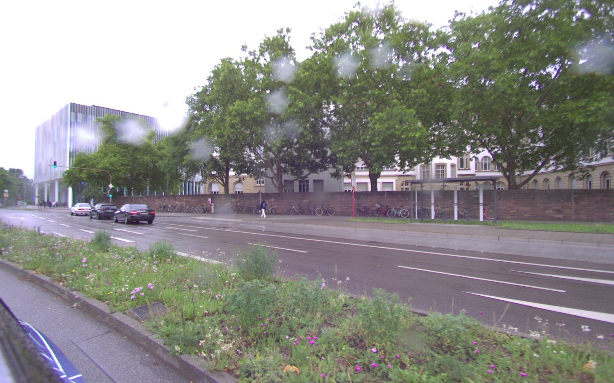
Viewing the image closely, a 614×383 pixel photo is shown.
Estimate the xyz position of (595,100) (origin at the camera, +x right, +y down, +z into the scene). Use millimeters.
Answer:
(16501, -4923, 17949)

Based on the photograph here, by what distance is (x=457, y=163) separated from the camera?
55.4m

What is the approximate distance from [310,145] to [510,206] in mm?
17486

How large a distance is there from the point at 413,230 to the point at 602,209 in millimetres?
16970

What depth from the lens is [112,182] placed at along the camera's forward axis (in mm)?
47788

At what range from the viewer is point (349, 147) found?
23.3m

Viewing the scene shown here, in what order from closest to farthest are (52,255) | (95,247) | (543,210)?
(52,255) → (95,247) → (543,210)

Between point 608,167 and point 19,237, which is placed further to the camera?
point 608,167

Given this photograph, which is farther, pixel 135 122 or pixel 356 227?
pixel 135 122

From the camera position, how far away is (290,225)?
71.0 feet

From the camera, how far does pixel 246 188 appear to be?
58.0 m

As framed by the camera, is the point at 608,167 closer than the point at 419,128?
No

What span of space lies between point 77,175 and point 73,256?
167ft

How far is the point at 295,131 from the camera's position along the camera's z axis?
2404 centimetres

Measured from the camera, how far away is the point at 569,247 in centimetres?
1112

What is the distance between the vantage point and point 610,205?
22.2m

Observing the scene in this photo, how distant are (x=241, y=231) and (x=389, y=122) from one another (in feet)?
37.4

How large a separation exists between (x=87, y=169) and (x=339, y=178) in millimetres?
37709

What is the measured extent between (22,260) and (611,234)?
19.0 meters

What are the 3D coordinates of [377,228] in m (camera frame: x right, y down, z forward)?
(4.02, 1.99, 17.03)

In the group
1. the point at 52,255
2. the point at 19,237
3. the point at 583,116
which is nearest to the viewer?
the point at 52,255

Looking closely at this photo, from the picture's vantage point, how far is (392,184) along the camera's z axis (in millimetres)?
56759

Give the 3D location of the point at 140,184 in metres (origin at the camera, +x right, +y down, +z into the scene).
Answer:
(-29.17, -1.02, 57.58)
